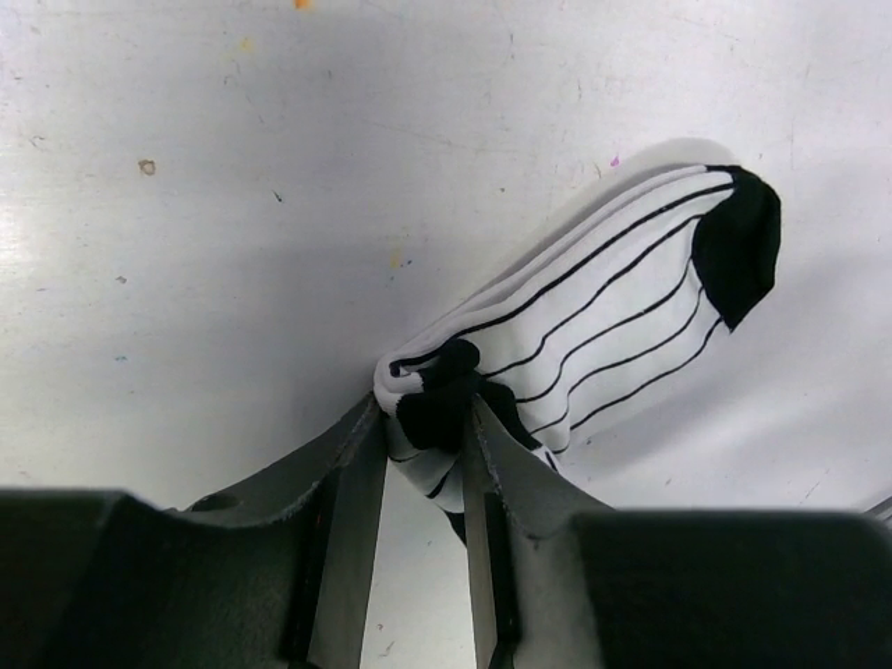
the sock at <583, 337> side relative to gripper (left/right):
right
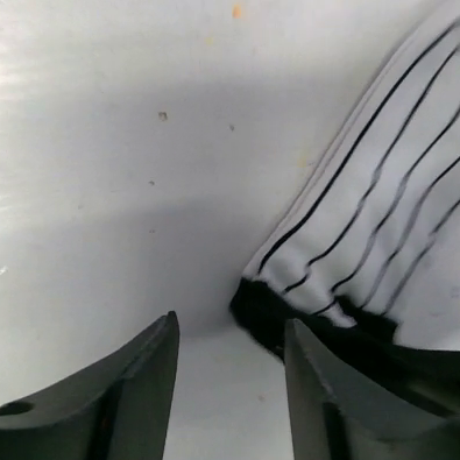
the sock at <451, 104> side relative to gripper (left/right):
right
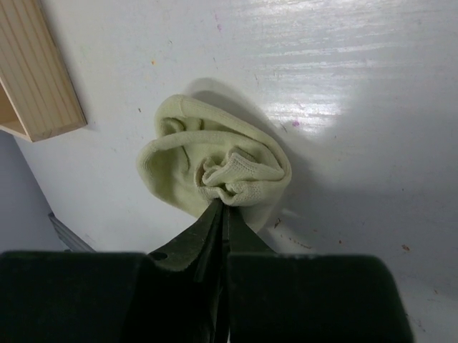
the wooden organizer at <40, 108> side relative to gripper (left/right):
left
